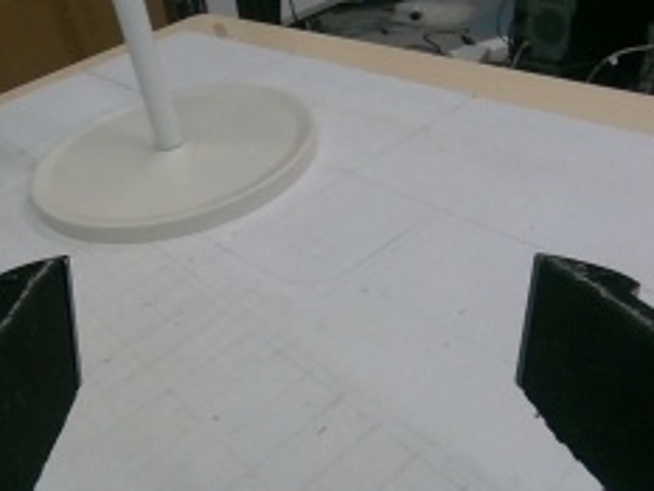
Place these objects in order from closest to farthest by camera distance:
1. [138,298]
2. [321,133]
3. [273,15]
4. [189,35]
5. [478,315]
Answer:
[478,315] → [138,298] → [321,133] → [189,35] → [273,15]

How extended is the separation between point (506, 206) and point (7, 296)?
1.004 feet

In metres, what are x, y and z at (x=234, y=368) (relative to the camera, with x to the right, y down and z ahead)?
(-0.042, 0.055, 0.267)

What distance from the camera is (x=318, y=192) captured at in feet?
1.248

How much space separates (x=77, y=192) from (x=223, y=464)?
24.2 cm

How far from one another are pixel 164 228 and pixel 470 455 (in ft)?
0.694

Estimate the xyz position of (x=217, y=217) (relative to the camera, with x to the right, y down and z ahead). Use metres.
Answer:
(-0.066, -0.017, 0.359)

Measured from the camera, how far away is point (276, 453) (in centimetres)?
23.1

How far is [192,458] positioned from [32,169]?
321 millimetres

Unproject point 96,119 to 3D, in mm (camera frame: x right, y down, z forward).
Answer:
(-203, -112, 517)

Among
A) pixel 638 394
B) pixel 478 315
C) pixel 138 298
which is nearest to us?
pixel 638 394

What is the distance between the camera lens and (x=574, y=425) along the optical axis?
95 mm

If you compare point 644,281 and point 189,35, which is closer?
point 644,281

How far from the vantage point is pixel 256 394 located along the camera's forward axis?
0.836 ft

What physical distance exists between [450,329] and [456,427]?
5.3 centimetres

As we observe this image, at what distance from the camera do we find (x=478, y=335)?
273 millimetres

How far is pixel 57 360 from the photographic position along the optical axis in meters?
0.088

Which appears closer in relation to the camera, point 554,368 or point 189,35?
point 554,368

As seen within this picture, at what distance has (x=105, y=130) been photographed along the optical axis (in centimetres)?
47.1

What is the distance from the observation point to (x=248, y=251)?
0.338 meters

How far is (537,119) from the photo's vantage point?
1.394 feet

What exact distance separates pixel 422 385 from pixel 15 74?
6.100 feet

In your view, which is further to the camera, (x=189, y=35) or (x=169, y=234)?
(x=189, y=35)
